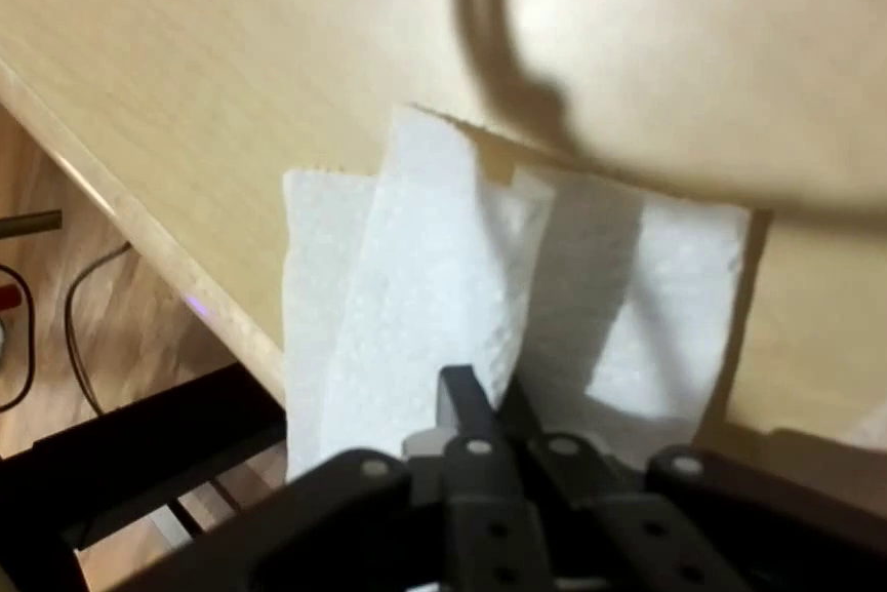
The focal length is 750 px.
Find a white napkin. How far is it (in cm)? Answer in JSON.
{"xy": [422, 293], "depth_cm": 17.1}
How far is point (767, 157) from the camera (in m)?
0.128
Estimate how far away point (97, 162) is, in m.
0.243
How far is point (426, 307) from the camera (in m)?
0.171
